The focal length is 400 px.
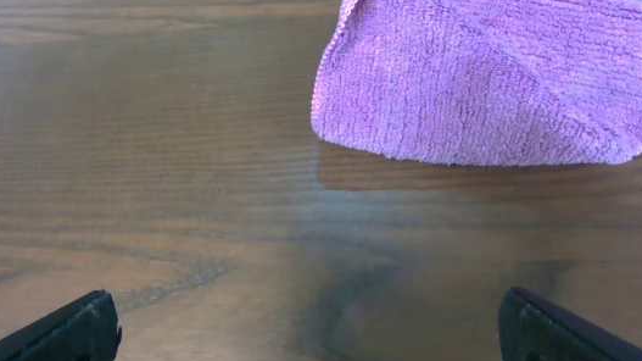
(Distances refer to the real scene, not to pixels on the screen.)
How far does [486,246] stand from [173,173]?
17.0 centimetres

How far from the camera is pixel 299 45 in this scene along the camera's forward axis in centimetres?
26.6

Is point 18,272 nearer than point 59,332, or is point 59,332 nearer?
point 59,332

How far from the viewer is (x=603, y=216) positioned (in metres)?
0.194

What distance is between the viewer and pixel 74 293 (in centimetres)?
19.3

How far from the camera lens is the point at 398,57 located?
18.9cm

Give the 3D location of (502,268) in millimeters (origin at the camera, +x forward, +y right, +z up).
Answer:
(185, 83, -40)

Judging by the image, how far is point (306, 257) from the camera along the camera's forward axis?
194 mm

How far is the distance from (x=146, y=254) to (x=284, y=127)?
10.3cm

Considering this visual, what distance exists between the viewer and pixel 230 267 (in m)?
0.194

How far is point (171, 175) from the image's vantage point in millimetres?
223

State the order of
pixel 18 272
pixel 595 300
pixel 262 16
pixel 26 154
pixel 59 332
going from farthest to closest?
pixel 262 16
pixel 26 154
pixel 18 272
pixel 595 300
pixel 59 332

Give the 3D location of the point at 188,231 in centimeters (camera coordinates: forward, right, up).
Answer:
(20.5, -7.0, -2.7)

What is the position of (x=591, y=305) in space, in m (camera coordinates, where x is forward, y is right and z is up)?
(0.175, 0.116, -0.054)

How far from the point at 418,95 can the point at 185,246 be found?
0.456 ft

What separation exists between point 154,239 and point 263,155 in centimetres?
7.4

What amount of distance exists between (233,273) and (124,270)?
2.25 inches

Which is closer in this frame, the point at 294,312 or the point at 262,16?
the point at 294,312

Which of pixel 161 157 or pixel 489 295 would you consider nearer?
pixel 489 295

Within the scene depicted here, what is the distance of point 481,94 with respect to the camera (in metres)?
0.185

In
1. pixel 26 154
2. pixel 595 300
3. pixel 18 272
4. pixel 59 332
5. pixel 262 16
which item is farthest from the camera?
pixel 262 16

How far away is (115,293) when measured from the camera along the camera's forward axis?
19.2 cm

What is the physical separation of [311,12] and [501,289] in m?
0.215
